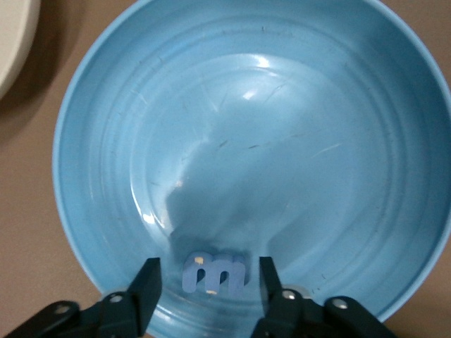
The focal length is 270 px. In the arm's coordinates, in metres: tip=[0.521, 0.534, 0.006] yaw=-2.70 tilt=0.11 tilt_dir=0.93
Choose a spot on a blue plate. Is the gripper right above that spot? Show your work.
Blue plate: at (85, 141)
Going straight down, the gripper lands at: (209, 269)
Offset right in the picture ≈ -0.064 m
Offset up in the picture ≈ 0.078 m
Picture right, in the arm's axes = (cos(yaw), sin(yaw)) = (cos(-2.70), sin(-2.70)) = (-0.904, -0.427)
Picture up, in the arm's axes = (-sin(yaw), cos(yaw)) = (0.427, -0.904)
Move = offset right * picture right + offset up * picture up = -0.064 * (-0.904, -0.427) + 0.078 * (0.427, -0.904) = (0.091, -0.043) m
Target = tip + move = (0.521, 0.534) + (0.091, -0.043) = (0.612, 0.491) m
Length of the move = sqrt(0.091^2 + (-0.043)^2) = 0.101 m
Lined up (within 0.02 m)? 0.101 >= 0.02, so no
